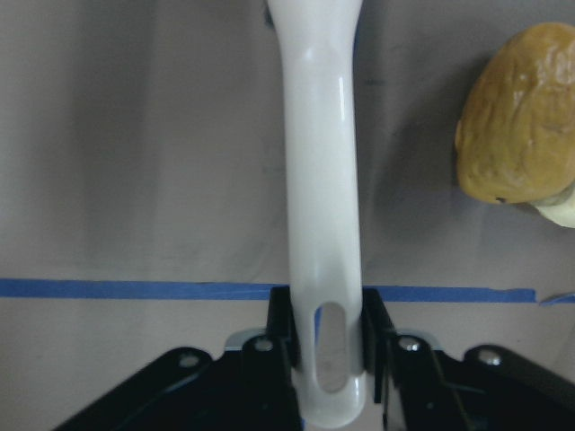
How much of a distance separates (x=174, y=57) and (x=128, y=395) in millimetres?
161

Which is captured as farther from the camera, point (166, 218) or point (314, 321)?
point (166, 218)

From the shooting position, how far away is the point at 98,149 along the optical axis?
0.203 meters

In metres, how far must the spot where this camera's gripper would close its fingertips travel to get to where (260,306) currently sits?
0.086

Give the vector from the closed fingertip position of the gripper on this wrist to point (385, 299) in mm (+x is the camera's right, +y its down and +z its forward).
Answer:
(44, 13, 95)

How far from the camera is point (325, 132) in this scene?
13.7 cm

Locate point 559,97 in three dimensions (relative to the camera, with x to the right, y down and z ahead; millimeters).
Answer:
(120, -53, 189)

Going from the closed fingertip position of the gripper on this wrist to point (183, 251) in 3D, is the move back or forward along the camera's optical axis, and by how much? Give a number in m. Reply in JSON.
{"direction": "forward", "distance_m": 0.063}

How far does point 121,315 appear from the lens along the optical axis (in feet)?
0.727

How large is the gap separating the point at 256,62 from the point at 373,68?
0.063 metres

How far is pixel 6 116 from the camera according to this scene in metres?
0.192

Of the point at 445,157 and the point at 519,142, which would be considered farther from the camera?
the point at 445,157

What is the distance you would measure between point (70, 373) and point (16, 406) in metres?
0.032

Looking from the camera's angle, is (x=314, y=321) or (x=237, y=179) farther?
(x=237, y=179)

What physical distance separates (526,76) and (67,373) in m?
0.272

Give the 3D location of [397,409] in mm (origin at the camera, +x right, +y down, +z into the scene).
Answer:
(24, 46, 99)

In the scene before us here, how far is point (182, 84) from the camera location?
206 millimetres

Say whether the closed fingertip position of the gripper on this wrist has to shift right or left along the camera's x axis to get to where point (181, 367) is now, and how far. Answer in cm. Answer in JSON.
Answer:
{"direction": "left", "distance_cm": 4.0}

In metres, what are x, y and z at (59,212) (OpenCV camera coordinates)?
(-0.115, -0.001, 0.205)

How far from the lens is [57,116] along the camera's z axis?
7.74 inches

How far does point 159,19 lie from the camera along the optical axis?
0.198 meters

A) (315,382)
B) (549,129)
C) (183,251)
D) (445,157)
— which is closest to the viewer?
(315,382)

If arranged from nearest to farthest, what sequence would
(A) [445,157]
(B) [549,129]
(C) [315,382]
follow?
1. (C) [315,382]
2. (B) [549,129]
3. (A) [445,157]

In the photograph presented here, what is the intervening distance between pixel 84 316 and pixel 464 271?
220 millimetres

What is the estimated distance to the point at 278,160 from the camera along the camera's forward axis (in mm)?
223

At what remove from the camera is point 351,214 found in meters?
0.141

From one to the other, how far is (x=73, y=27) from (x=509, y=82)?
0.205 meters
